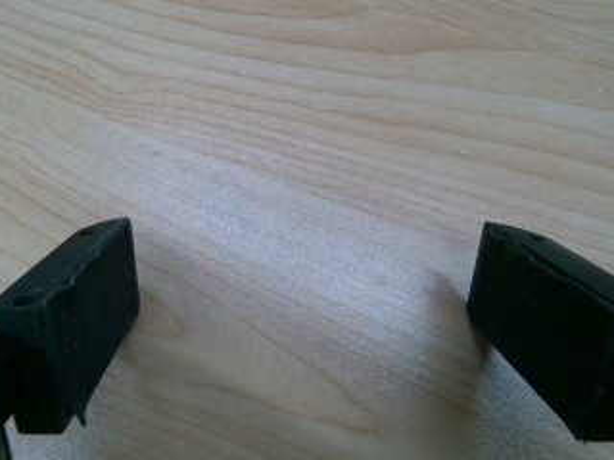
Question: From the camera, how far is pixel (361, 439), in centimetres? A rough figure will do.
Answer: 9 cm

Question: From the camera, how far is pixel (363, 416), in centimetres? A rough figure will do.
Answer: 9 cm

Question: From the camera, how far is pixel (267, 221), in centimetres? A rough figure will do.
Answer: 11 cm

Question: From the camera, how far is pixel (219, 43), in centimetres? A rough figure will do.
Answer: 14 cm

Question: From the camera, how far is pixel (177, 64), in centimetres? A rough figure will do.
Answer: 13 cm

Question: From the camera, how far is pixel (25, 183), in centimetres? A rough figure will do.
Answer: 11 cm

